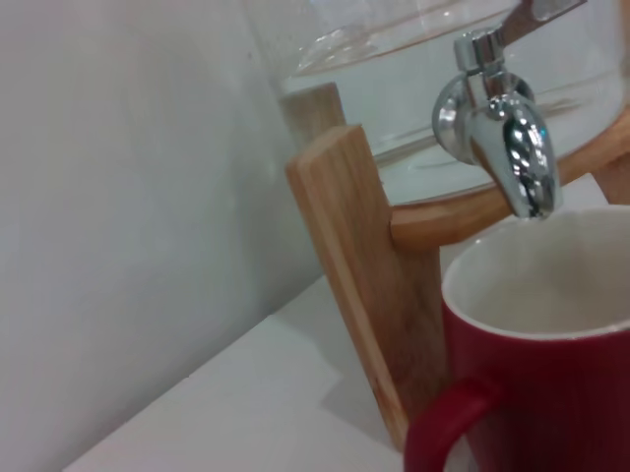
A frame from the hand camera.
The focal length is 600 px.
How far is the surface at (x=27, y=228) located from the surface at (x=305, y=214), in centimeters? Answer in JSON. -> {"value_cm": 18.7}
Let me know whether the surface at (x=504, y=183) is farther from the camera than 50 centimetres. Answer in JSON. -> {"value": false}
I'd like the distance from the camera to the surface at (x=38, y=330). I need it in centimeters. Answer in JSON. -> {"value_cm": 33.9}
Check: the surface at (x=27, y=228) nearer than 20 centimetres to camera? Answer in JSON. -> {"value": false}
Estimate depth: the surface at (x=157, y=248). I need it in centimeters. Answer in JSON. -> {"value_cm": 37.8}
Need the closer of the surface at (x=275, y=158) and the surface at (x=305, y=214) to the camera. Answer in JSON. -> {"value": "surface at (x=305, y=214)"}
